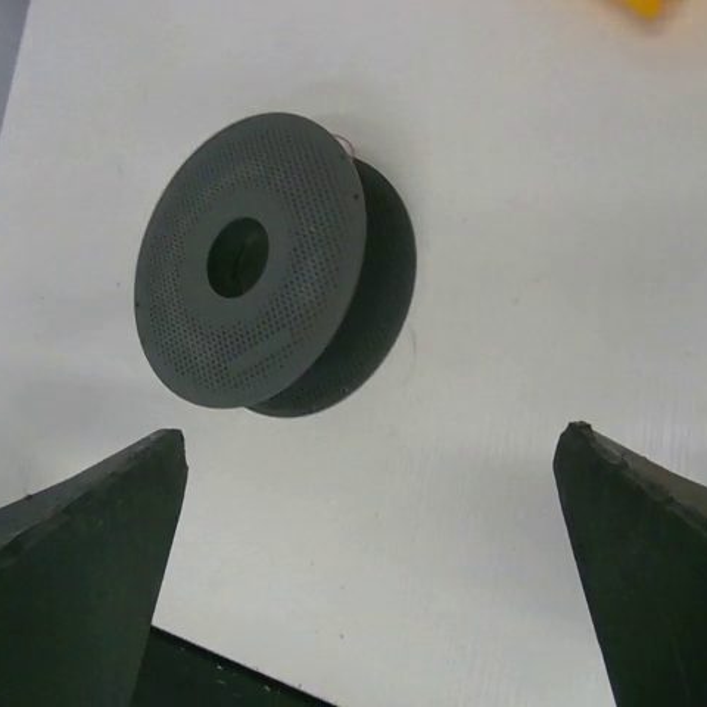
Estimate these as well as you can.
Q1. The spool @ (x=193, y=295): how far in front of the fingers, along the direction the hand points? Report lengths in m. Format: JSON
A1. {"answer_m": 0.225}

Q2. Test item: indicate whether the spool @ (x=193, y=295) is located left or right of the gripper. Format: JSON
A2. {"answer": "left"}

